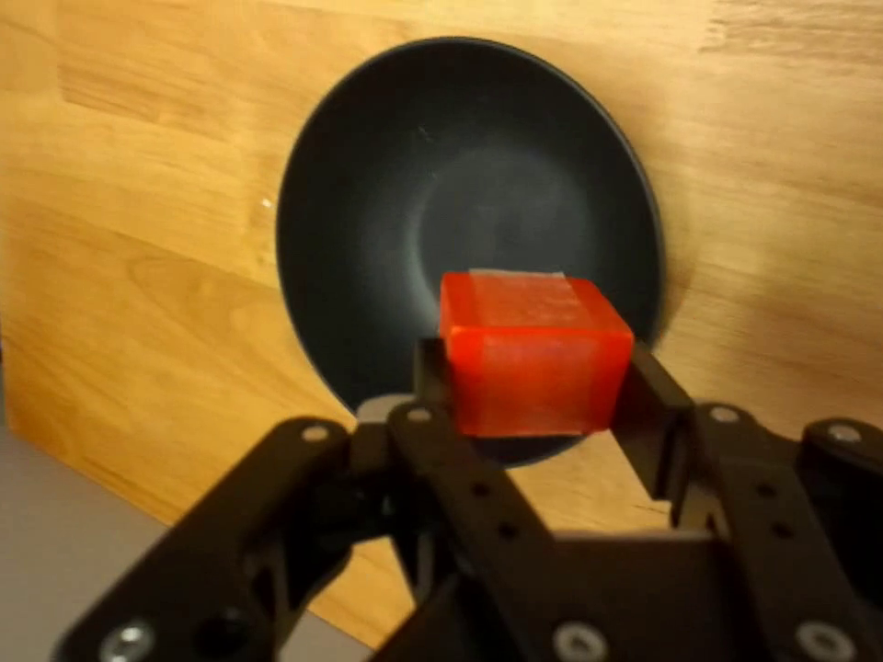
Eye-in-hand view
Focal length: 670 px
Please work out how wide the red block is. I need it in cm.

4.2

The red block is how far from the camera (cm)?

15.3

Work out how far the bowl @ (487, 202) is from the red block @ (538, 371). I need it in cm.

17.1

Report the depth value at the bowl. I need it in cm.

30.9

